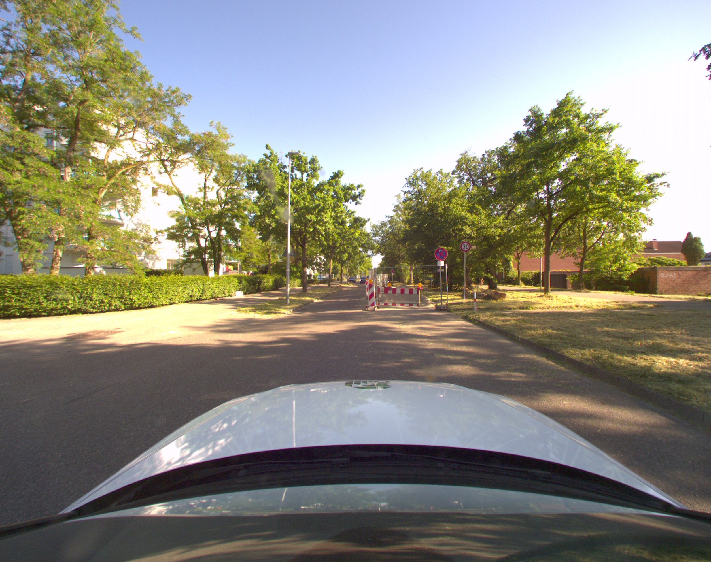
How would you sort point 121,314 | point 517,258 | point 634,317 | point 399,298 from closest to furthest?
point 634,317, point 121,314, point 399,298, point 517,258

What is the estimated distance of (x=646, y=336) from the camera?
18.9 feet

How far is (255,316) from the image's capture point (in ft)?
39.8

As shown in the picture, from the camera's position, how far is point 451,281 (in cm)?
2635

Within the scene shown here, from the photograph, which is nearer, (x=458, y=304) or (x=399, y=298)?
(x=458, y=304)

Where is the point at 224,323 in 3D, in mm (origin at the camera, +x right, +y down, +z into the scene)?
(-4737, 1499, 10282)

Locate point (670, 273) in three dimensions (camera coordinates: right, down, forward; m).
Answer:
(24.40, -0.57, 20.88)

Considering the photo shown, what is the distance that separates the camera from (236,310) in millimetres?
13303

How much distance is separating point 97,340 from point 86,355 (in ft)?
6.20

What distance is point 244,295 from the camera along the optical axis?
71.5 ft

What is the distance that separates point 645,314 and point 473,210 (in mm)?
13921

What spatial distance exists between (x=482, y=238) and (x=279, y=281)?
20480 millimetres

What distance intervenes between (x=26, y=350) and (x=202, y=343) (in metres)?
3.91

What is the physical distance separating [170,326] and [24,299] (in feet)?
19.5

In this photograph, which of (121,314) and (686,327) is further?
(121,314)

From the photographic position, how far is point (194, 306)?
1472 cm

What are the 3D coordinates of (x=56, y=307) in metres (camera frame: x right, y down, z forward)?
(-11.33, 0.97, 10.96)

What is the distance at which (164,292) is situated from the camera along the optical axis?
548 inches

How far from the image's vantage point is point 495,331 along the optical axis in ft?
25.2

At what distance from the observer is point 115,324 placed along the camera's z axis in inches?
384

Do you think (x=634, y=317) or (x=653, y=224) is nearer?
(x=634, y=317)

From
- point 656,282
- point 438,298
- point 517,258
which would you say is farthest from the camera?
point 517,258

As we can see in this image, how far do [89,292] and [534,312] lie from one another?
56.4 feet
